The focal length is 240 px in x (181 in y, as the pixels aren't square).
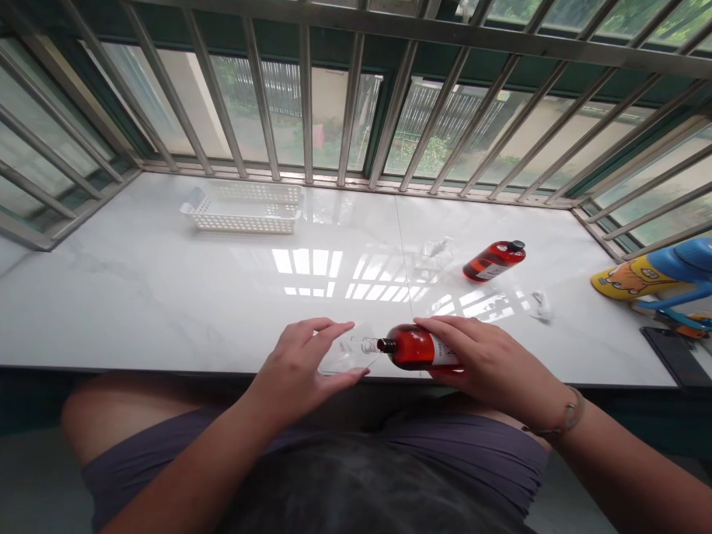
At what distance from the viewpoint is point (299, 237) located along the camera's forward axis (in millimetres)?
994

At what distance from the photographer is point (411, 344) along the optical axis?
289mm

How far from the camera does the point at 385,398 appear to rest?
39.16 inches

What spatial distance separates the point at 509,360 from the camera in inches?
10.02

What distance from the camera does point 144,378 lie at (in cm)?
46.3

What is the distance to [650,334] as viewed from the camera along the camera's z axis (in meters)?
0.557

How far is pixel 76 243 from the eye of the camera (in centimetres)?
50.6

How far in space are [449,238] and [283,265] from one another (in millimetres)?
987

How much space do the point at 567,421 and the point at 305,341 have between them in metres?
0.266

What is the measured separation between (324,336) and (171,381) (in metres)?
0.441

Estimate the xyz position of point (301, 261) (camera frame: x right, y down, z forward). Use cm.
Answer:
(-28.8, -3.9, 125.0)

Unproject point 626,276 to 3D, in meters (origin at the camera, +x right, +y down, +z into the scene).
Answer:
(0.599, 0.029, 0.555)

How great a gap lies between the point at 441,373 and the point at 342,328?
0.148 m

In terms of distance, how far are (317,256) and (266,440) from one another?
1007 millimetres

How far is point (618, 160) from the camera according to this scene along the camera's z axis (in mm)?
729

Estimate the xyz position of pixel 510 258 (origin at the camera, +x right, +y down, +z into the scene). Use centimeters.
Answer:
(32.0, -2.4, 51.3)

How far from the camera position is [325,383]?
271mm
